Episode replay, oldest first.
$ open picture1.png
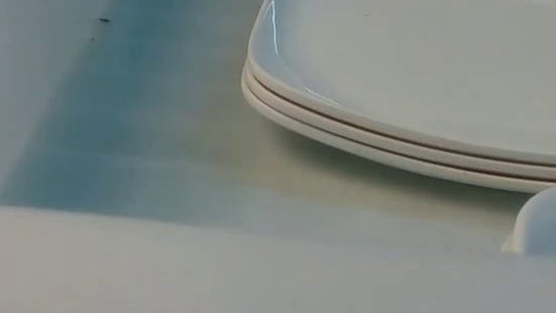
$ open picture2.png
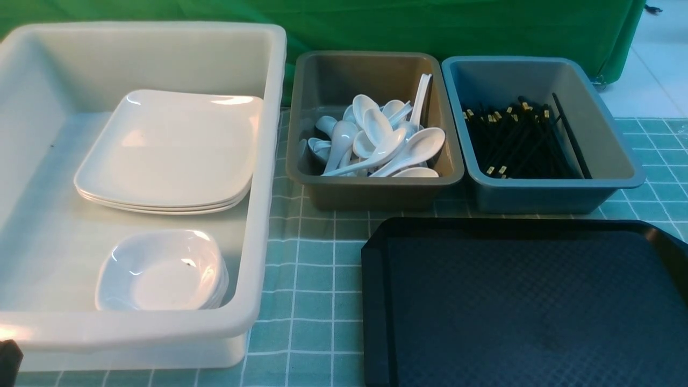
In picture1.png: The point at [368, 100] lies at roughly 0.432 metres from the camera.
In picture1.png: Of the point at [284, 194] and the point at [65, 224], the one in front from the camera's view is the point at [65, 224].
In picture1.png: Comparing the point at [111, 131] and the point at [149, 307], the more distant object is the point at [111, 131].
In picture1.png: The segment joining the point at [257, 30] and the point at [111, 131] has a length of 0.085 metres.
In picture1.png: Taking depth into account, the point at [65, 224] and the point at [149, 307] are 0.021 metres apart.
